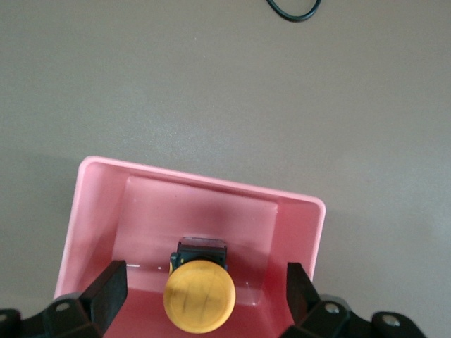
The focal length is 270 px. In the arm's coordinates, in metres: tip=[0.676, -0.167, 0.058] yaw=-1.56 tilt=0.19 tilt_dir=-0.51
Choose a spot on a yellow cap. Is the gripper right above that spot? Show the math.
Yellow cap: at (199, 295)
Spot straight below the gripper: (209, 269)
Offset right in the image ≈ -0.006 m
Offset up in the image ≈ -0.008 m
Image right, in the arm's axes = (cos(yaw), sin(yaw)) = (cos(-1.56), sin(-1.56)) = (0.011, -1.000)
Image up, in the arm's axes = (-sin(yaw), cos(yaw)) = (1.000, 0.011)
Move = offset right × image right + offset up × image up = -0.006 × (0.011, -1.000) + (-0.008) × (1.000, 0.011) = (-0.008, 0.006) m
New position = tip + move = (0.676, -0.167) + (-0.008, 0.006) = (0.668, -0.161) m
Length of the move = √((-0.008)² + 0.006²) = 0.010 m
Lined up (within 0.02 m)? 0.010 < 0.02, so yes
